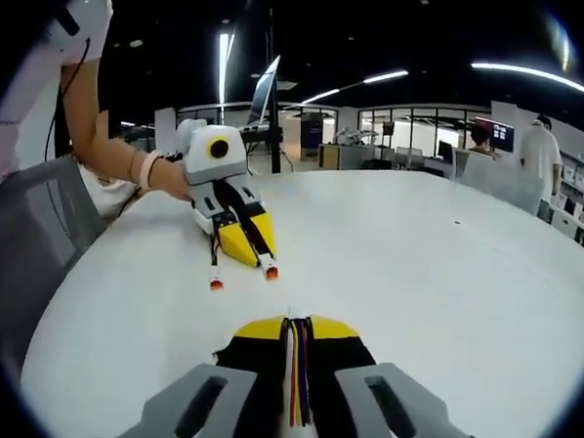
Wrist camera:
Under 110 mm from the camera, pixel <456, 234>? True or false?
false
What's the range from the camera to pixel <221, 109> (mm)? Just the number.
5128
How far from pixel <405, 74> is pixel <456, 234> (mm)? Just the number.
4837
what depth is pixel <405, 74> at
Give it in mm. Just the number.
3173
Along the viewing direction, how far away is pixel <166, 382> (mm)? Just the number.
73
